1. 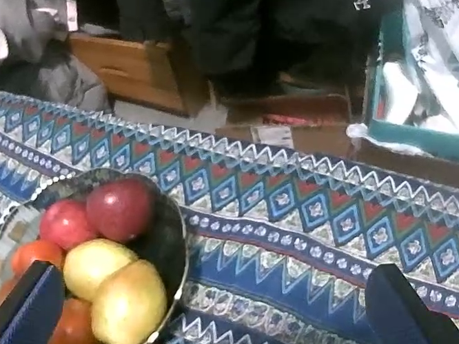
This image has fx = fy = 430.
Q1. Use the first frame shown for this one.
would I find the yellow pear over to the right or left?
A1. left

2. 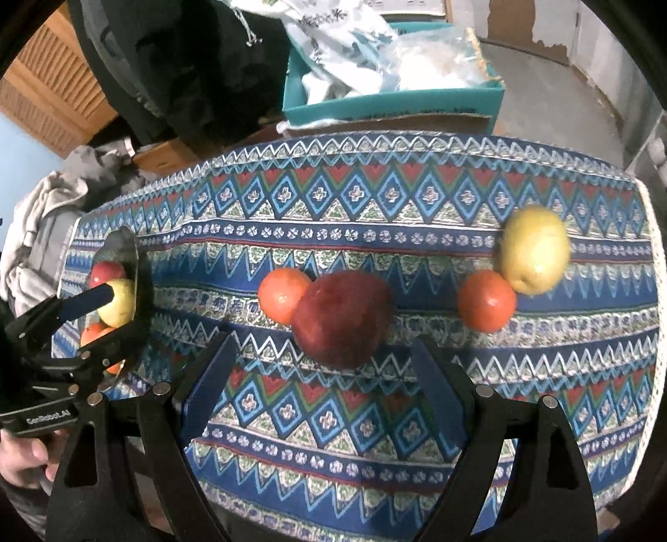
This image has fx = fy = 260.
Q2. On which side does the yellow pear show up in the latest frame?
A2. right

